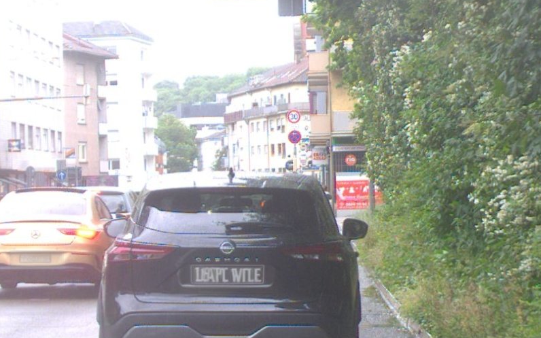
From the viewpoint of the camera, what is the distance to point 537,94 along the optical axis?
1411 centimetres

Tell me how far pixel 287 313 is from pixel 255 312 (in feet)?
0.71

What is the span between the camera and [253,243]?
1526 cm

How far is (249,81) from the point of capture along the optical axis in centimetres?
1534

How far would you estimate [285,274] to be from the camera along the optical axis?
49.9 ft

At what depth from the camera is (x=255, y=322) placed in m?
15.2

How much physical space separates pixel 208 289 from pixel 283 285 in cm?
55

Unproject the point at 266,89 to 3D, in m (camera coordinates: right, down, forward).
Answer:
(-0.03, -0.51, 15.20)

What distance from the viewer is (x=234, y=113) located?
49.6 ft

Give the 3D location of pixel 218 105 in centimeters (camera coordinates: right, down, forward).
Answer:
(-34, -41, 1514)

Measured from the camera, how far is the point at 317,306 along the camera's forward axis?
15.3 meters

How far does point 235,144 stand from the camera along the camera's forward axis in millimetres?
15076

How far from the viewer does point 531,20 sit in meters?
13.7

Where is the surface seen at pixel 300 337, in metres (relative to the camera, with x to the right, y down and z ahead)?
(0.20, 1.09, 15.17)

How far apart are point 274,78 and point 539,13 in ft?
7.64
